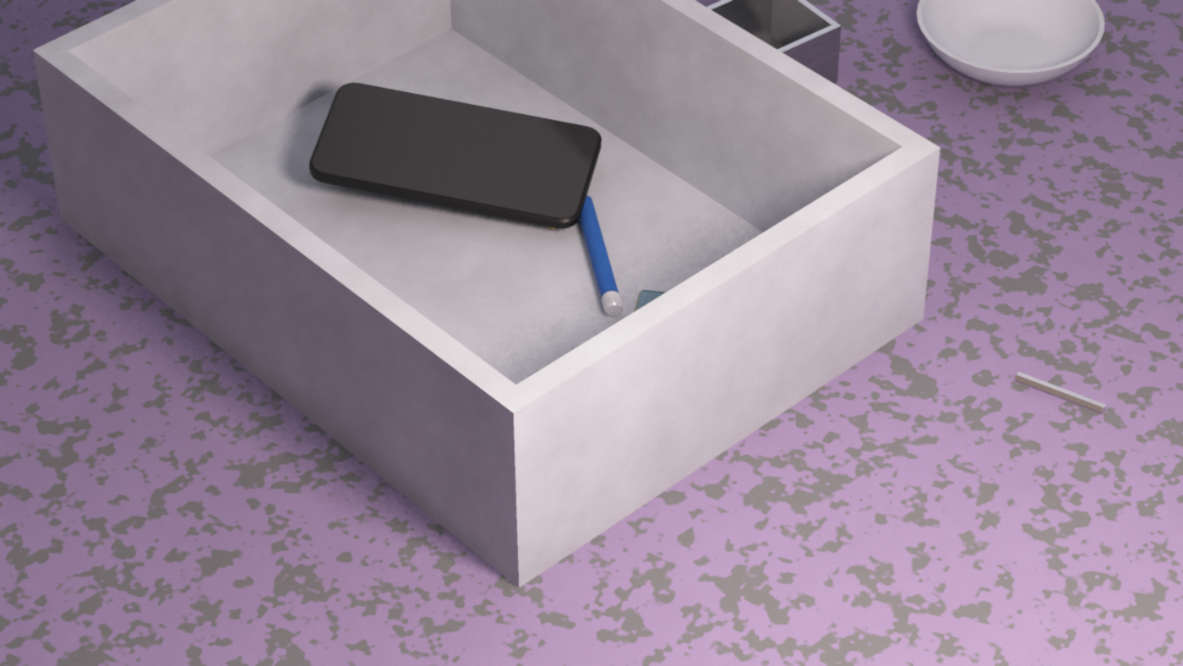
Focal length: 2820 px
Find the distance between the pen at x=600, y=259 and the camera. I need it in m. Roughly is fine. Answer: 1.6 m.
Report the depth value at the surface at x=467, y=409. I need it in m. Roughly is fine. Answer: 1.4 m.
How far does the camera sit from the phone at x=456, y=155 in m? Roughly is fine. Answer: 1.6 m.
